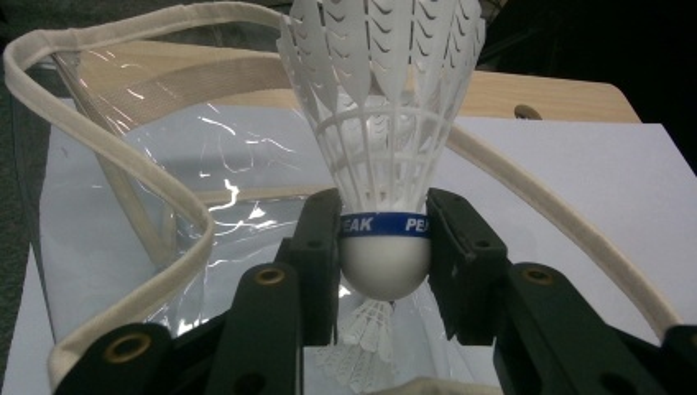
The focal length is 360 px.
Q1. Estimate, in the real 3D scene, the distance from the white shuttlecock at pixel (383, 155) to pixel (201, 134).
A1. roughly 28.2 centimetres

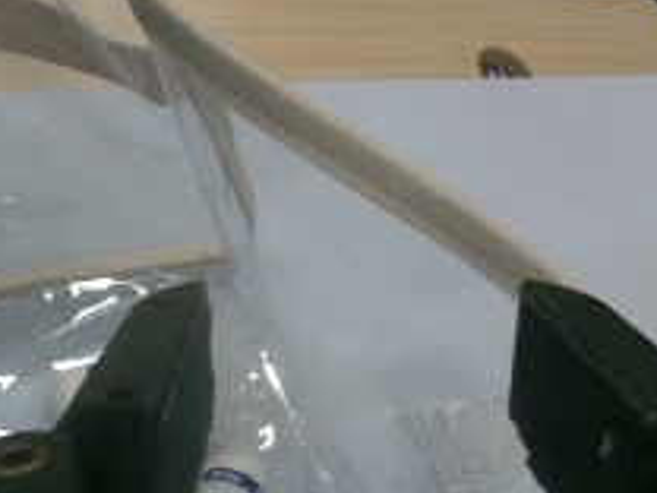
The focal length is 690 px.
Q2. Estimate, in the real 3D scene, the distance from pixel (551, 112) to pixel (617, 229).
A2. roughly 9.3 centimetres

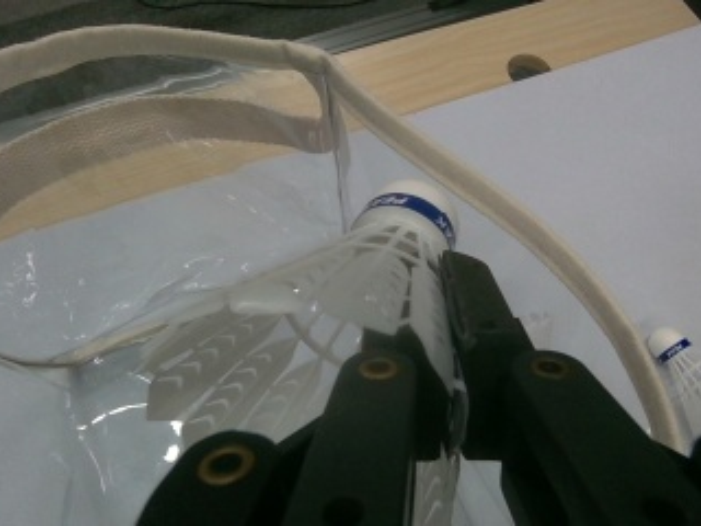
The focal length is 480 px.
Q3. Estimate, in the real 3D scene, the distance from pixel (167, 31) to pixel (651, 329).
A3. roughly 38.1 centimetres

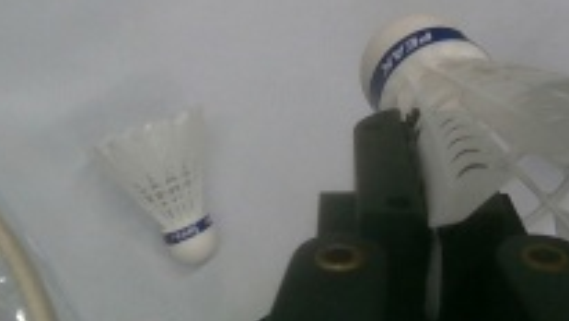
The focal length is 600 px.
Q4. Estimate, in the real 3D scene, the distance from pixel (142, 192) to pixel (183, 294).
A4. roughly 6.4 centimetres

